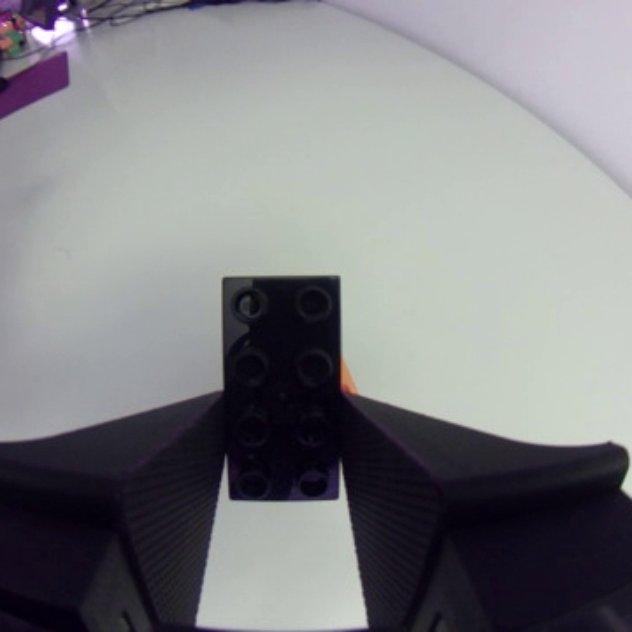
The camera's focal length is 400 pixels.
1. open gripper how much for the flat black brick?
Approximately 0.031 metres
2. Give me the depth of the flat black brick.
Approximately 0.103 metres
